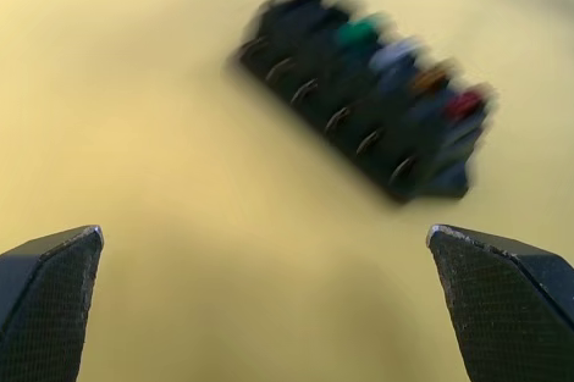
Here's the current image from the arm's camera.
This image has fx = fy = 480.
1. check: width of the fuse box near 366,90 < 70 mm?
yes
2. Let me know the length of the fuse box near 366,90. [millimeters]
100 mm
